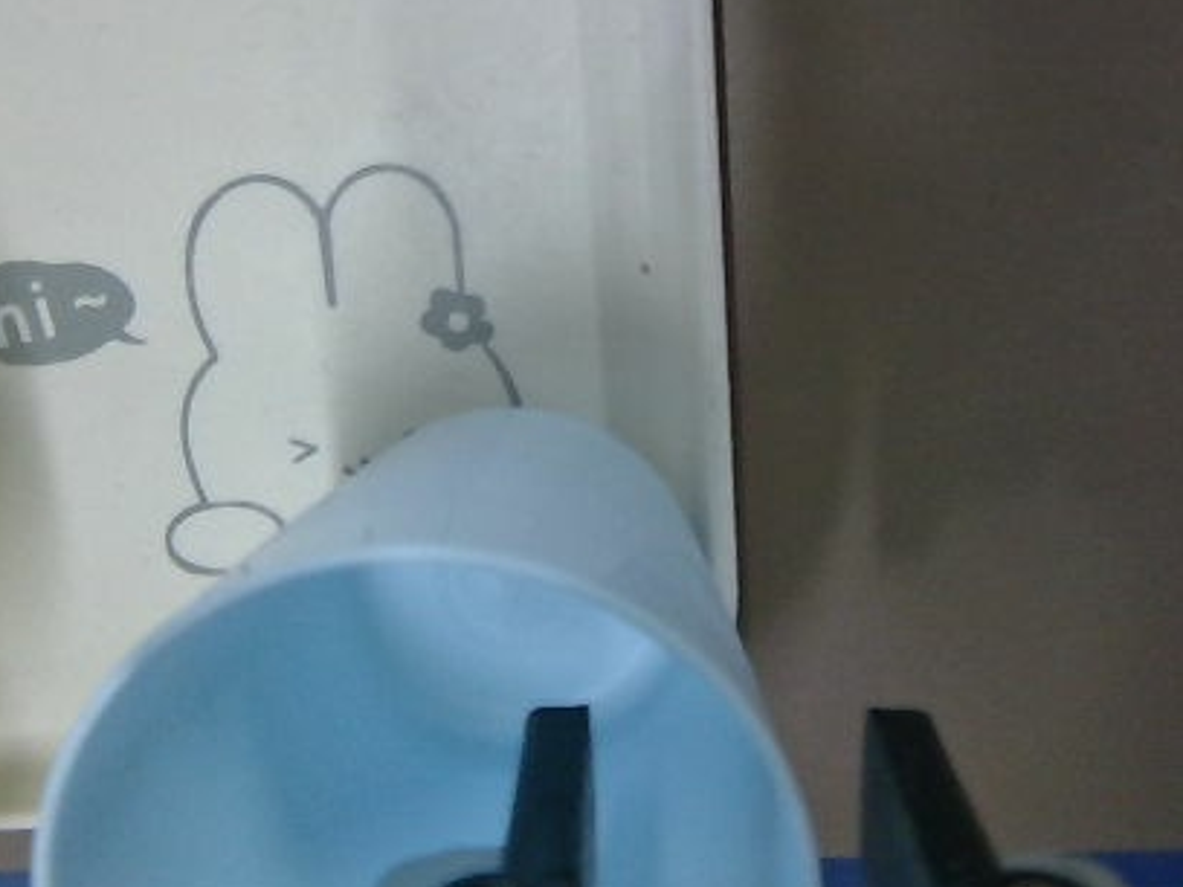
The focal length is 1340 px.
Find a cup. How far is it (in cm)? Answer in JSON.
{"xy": [308, 737], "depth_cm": 18.5}
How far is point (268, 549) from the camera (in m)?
0.142
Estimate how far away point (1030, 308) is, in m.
0.203
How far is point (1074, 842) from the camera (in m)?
0.223
